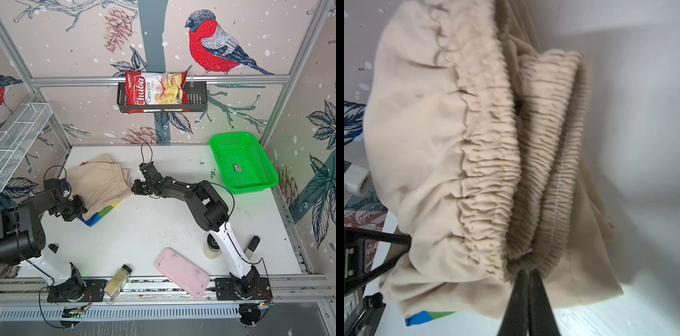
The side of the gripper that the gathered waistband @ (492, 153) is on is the left.
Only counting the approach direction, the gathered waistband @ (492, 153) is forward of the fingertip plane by 1.2 inches.
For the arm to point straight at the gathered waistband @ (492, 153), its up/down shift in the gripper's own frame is 1.9 inches up.
